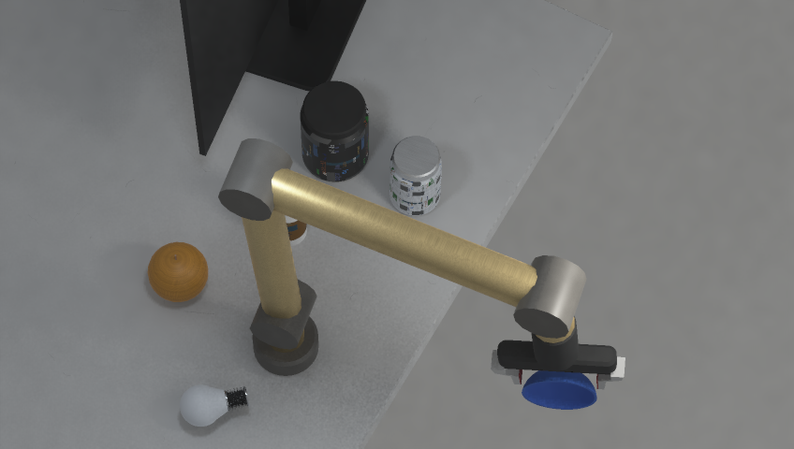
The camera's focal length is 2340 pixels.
Along the camera's viewing axis, the bowl at <559, 390> is 9.0 feet out.
Between the bulb at <209, 403> and the spot at <628, 155>, the one that comes first in depth is the bulb at <209, 403>.
From the viewpoint of this photo, the jar at <415, 176> is 9.5 feet away.
Of the spot at <498, 242> and the spot at <159, 67>, the one nearer the lens is the spot at <159, 67>.
From the bowl at <559, 390> to the bulb at <209, 403> it is 1.4 feet.
In the real scene, the jar at <415, 176> and the spot at <294, 223> are separated by 0.5 feet, point to point.
